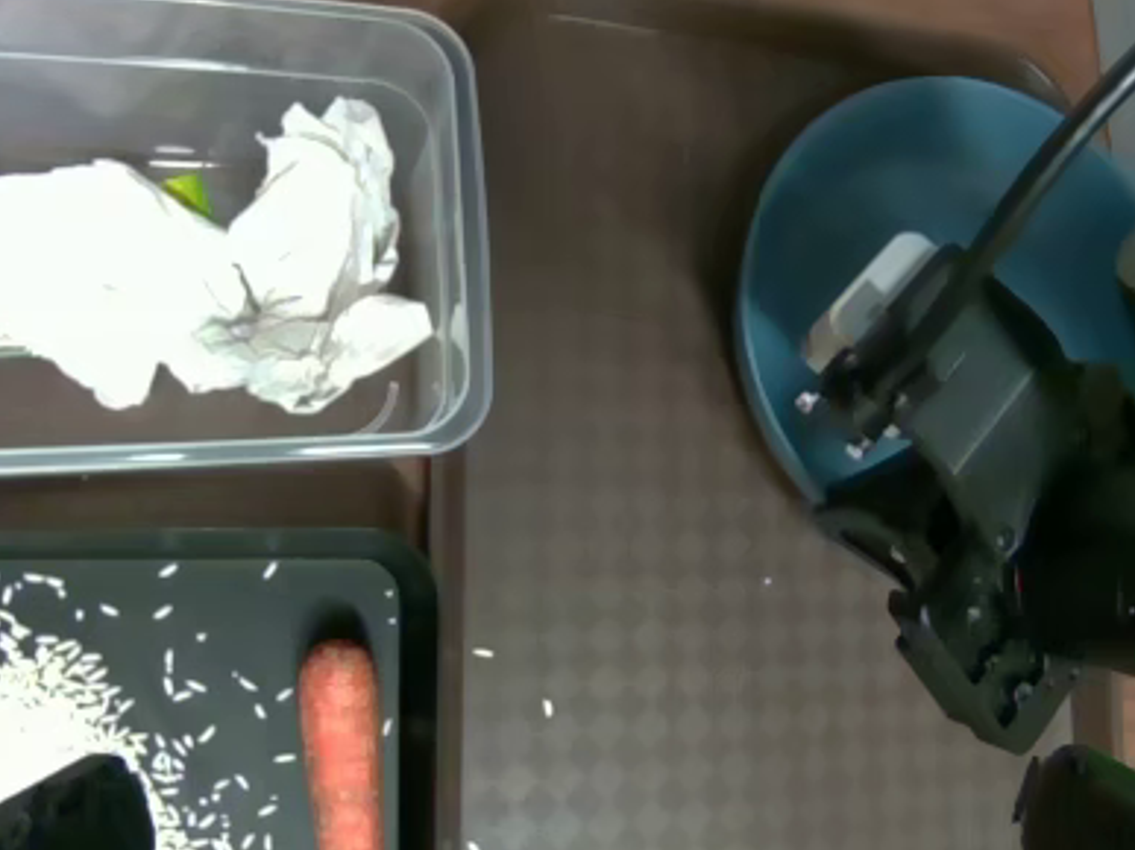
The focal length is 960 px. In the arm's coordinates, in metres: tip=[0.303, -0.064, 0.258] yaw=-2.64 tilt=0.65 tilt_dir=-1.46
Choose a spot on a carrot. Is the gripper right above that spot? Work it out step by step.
Carrot: pixel (341, 672)
Going straight down, the gripper lands at: (370, 652)
Error right in the image ≈ -0.011 m
Error up in the image ≈ -0.005 m
Image right, in the arm's axes = (cos(yaw), sin(yaw)) = (cos(-2.64), sin(-2.64)) = (-0.877, -0.481)
Image up, in the arm's axes = (-sin(yaw), cos(yaw)) = (0.481, -0.877)
Move = error right * image right + error up * image up = -0.011 * (-0.877, -0.481) + (-0.005) * (0.481, -0.877) = (0.007, 0.010) m
Target = tip + move = (0.303, -0.064) + (0.007, 0.010) = (0.310, -0.054) m
Distance to move = sqrt(0.007^2 + 0.010^2) = 0.012 m
Lined up (within 0.02 m)? 0.012 < 0.02, so yes
